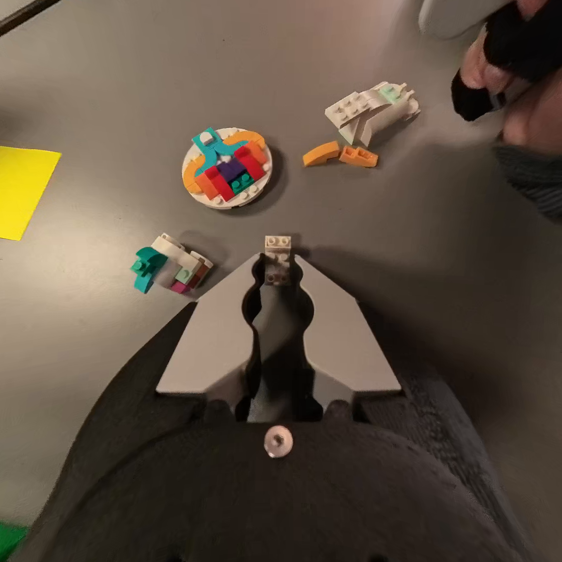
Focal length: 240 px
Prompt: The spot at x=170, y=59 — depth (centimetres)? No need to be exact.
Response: 21 cm

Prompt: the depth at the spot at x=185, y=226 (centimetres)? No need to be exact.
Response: 17 cm

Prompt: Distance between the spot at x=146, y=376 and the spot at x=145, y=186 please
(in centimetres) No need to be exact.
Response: 16 cm

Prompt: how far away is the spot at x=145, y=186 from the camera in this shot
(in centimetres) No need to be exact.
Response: 18 cm

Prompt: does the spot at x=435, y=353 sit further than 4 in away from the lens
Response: Yes

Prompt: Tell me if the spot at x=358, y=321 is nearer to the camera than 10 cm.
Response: Yes

